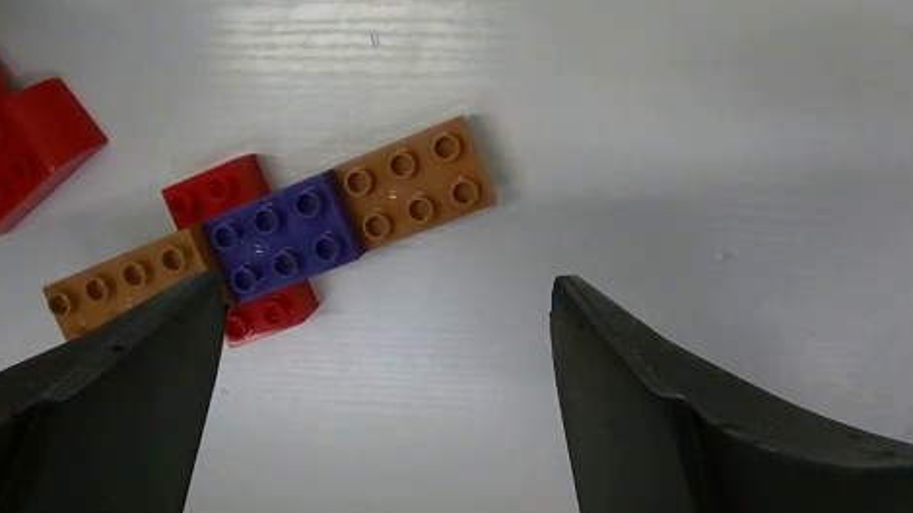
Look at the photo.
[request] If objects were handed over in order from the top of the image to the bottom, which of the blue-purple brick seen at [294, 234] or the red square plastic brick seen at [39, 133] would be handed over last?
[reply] the blue-purple brick
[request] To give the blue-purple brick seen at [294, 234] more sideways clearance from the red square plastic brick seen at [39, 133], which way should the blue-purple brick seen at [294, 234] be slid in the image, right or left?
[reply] right
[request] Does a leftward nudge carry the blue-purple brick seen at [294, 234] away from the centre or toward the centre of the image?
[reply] away from the centre
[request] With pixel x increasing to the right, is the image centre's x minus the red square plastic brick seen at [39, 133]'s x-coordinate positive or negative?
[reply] positive
